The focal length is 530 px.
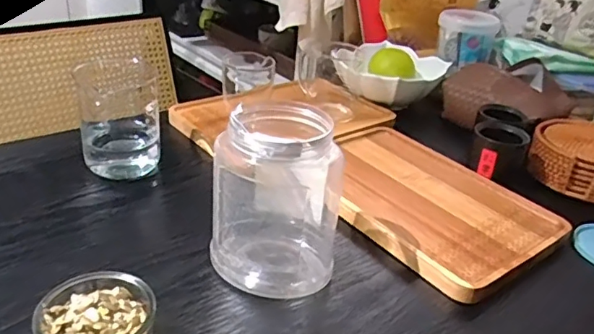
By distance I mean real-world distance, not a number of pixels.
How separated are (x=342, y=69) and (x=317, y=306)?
463 mm

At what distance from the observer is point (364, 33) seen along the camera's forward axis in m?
0.98

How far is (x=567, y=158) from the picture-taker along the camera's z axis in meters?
0.66

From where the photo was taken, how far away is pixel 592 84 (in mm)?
807

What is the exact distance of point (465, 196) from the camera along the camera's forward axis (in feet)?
2.08

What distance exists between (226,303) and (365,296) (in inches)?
5.04

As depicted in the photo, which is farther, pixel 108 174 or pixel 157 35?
pixel 157 35

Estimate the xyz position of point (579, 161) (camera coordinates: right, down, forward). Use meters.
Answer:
(0.348, -0.007, 0.654)

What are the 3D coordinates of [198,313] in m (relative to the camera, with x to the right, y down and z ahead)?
(-0.085, 0.126, 0.455)

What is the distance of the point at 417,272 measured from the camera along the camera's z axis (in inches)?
20.56

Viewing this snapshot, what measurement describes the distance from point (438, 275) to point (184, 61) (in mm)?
1014

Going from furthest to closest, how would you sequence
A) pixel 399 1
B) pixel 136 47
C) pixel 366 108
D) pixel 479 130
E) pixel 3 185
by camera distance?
1. pixel 136 47
2. pixel 399 1
3. pixel 366 108
4. pixel 479 130
5. pixel 3 185

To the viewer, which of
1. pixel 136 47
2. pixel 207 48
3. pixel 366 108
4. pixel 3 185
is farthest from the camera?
pixel 207 48

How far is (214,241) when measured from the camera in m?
0.49

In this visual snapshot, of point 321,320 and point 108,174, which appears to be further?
point 108,174

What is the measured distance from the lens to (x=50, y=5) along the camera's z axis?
168.4 centimetres

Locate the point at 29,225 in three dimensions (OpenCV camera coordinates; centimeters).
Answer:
(-26.9, 5.9, 53.2)

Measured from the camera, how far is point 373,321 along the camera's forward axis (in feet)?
1.54

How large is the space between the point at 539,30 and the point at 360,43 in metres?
0.32

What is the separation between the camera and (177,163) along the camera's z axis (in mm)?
678

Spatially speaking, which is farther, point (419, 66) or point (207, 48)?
point (207, 48)

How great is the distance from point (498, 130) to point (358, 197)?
8.90 inches

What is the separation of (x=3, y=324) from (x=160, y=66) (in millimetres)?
809
